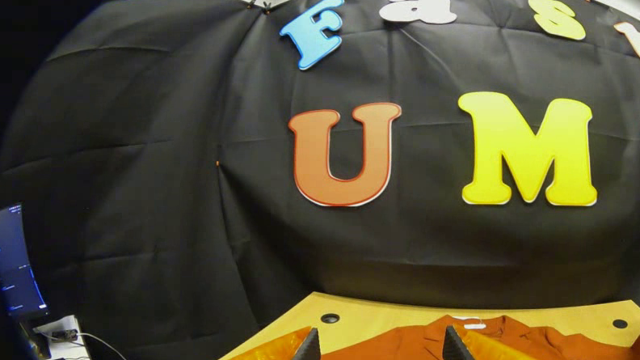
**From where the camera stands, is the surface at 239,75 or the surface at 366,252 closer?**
The surface at 366,252.

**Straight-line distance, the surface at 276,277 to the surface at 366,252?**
14.6 inches.

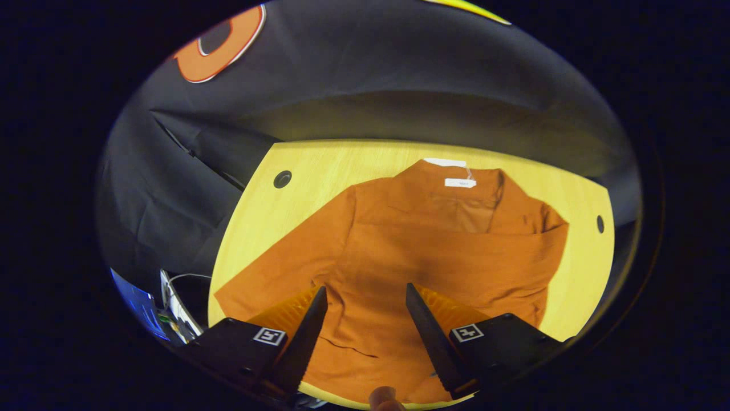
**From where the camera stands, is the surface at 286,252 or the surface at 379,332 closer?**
The surface at 379,332.

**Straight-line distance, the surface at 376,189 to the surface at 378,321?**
9.9 inches.

